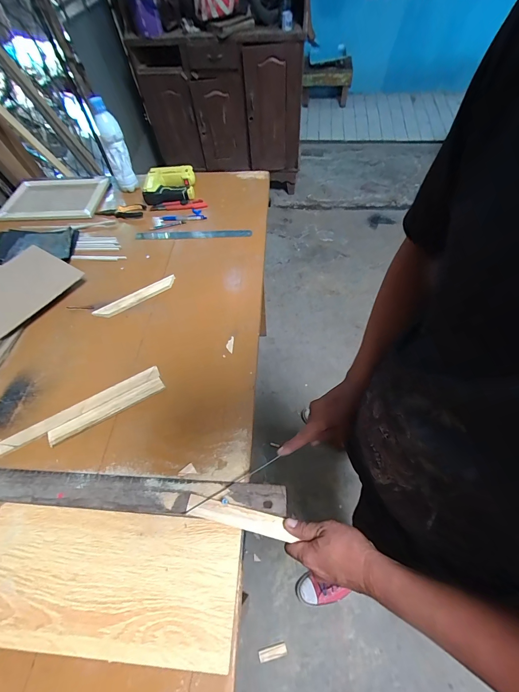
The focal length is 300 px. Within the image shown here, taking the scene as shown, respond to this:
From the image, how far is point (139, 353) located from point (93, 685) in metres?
0.48

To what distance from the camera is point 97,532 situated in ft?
1.44

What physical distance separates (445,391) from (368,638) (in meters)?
1.13

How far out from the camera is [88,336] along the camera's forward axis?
0.63 meters

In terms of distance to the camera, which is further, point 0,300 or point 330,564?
point 0,300

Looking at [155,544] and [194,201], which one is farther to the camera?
[194,201]

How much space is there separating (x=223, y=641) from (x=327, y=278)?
5.589ft

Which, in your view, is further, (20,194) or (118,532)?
(20,194)

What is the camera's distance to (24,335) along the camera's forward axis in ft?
2.08

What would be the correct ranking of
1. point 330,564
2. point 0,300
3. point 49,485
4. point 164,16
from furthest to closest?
point 164,16 → point 0,300 → point 49,485 → point 330,564

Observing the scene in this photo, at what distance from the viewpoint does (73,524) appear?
1.458ft

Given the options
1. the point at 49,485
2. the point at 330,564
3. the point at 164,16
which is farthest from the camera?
the point at 164,16

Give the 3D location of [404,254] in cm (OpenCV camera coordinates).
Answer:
(21.0, -13.2, 43.4)

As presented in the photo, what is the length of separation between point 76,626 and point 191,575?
150 mm

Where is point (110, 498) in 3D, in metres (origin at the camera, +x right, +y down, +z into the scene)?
(-0.229, 0.235, 0.461)

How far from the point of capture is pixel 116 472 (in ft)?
1.63

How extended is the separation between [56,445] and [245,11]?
215.9cm

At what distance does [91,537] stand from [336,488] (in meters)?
0.99

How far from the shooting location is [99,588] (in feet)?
1.32

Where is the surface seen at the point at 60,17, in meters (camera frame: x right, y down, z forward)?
(-0.857, -1.420, 1.292)

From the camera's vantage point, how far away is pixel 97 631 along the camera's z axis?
1.247ft

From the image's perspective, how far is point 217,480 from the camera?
0.48m

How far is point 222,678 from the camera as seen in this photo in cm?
35.9
